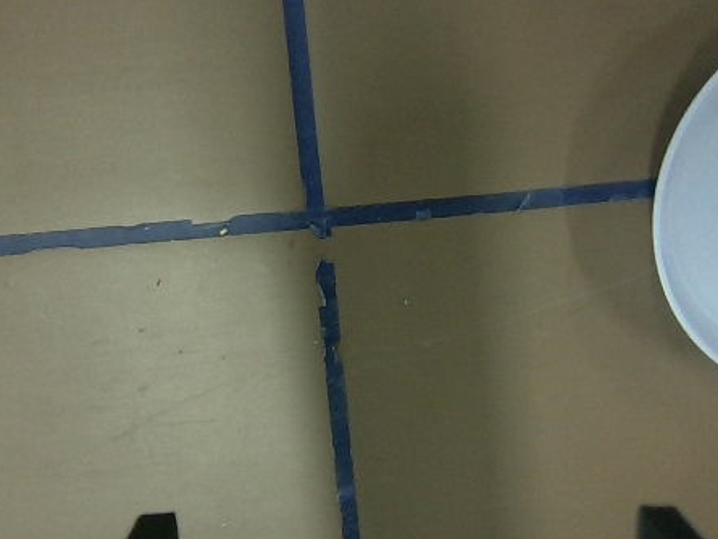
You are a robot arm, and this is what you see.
Measured from the camera, point (78, 157) is 360 millimeters away.
The distance between the lens and point (381, 378) is 402 millimeters.
From the lens, point (50, 507) is about 409 millimeters away.
